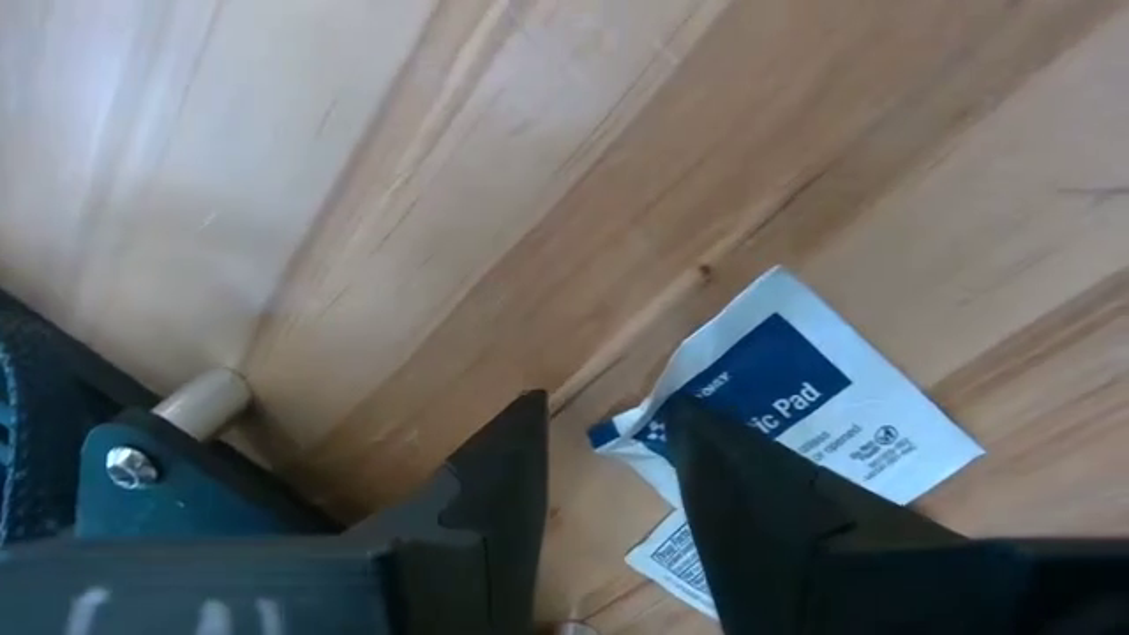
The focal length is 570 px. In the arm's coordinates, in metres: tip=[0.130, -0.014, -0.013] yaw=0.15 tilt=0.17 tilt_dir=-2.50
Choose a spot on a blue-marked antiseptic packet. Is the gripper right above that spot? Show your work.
Blue-marked antiseptic packet: at (778, 364)
Going straight down, the gripper lands at: (623, 404)
Error right in the picture ≈ 0.028 m
Error up in the picture ≈ 0.012 m
Picture right, in the arm's axes = (cos(yaw), sin(yaw)) = (cos(0.15), sin(0.15)) = (0.989, 0.149)
Picture up, in the arm's axes = (-sin(yaw), cos(yaw)) = (-0.149, 0.989)
Move = error right × picture right + error up × picture up = 0.028 × (0.989, 0.149) + 0.012 × (-0.149, 0.989) = (0.026, 0.016) m
Goal = tip + move = (0.130, -0.014) + (0.026, 0.016) = (0.156, 0.002) m
Length of the move = √(0.026² + 0.016²) = 0.031 m
Lined up (within 0.02 m)? 0.031 ≥ 0.02, so no
